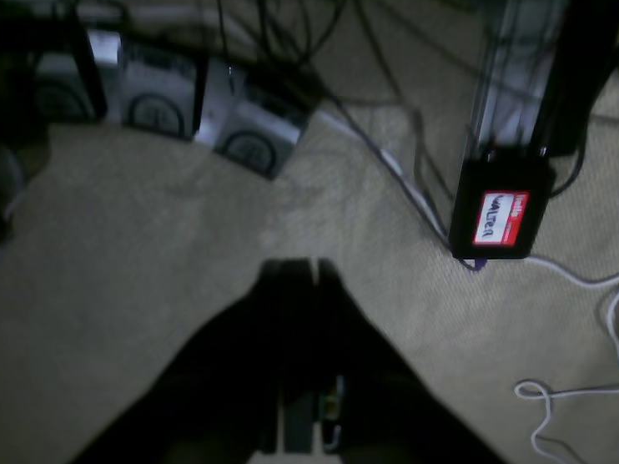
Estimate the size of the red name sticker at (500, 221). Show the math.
Physical size ≈ 7.0 cm
Opposite edges: (495, 244), (507, 192)
Size in the image = √((507 - 495)² + (244 - 192)²) = 53 px
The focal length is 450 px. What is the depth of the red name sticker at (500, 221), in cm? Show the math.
Distance = focal length × physical size / size in the image = 450 × 7.0 / 53 = 59.4 cm
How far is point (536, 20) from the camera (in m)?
0.445
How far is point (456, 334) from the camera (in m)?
0.842
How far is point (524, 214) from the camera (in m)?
0.562
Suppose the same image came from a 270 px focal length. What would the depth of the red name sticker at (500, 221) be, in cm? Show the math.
Distance = focal length × physical size / size in the image = 270 × 7.0 / 53 = 35.7 cm
